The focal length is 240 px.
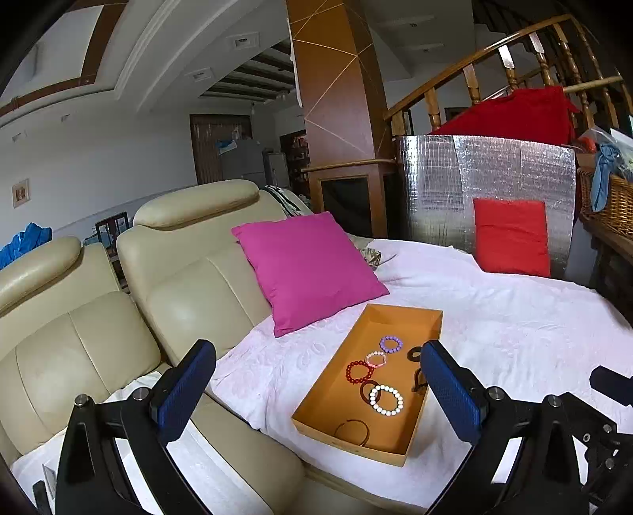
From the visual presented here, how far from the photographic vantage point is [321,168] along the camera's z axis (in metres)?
1.20

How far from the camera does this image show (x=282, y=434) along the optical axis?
1.341 feet

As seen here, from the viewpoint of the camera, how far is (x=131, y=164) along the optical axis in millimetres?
2831

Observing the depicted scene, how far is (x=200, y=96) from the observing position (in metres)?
3.19

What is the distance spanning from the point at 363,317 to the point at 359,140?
884 millimetres

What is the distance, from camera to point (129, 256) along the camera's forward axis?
24.27 inches

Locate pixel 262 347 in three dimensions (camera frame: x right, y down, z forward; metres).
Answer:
(-0.146, 0.205, 0.625)

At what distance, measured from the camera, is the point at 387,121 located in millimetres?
1157

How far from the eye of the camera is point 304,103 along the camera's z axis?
3.653 feet

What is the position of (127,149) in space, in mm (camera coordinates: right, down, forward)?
(-3089, -2003, 2687)

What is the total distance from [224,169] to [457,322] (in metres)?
4.93

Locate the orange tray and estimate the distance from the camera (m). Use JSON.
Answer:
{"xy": [334, 398], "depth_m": 0.436}

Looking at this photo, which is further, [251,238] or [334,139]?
[334,139]

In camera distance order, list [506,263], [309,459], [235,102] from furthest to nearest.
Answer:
[235,102]
[506,263]
[309,459]

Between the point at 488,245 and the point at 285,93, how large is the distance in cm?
526.5

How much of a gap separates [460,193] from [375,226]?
1.638ft

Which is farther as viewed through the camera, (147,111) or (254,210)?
(147,111)

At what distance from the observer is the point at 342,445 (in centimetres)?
30.9
